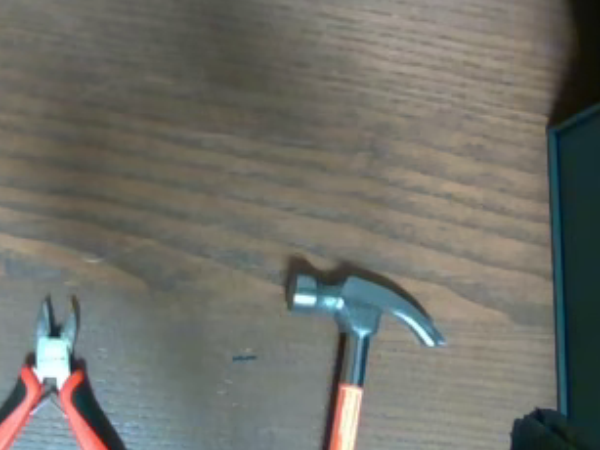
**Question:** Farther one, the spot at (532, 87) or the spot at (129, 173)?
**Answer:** The spot at (532, 87) is deeper.

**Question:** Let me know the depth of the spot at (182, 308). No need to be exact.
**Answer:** Roughly 264 millimeters from the viewpoint.

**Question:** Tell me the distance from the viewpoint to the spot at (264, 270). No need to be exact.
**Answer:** About 275 millimeters.

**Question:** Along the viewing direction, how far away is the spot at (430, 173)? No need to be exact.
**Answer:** Somewhere near 302 millimeters.

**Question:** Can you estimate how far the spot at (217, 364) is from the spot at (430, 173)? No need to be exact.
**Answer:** Looks like 130 millimeters.

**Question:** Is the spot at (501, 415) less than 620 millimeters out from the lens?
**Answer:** yes

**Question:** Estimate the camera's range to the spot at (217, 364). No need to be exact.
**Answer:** It's roughly 264 millimeters from the lens.

